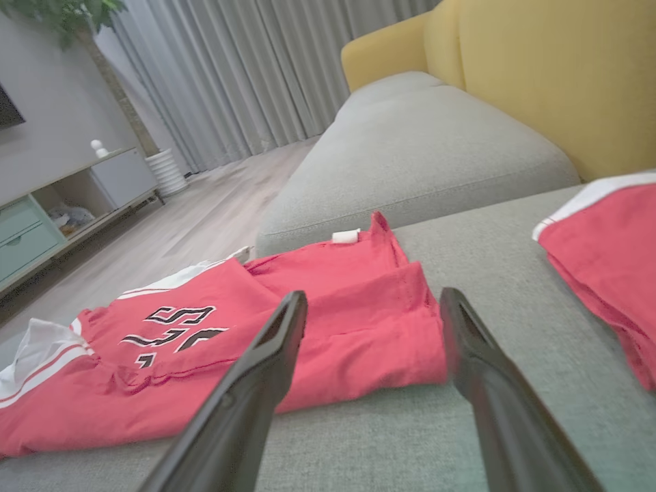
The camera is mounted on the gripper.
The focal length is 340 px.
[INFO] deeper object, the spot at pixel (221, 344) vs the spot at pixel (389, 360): the spot at pixel (221, 344)
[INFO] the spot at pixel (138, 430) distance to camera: 20 cm
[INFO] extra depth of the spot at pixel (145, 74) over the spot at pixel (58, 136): 97 cm
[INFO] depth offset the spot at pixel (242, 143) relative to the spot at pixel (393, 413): 363 cm
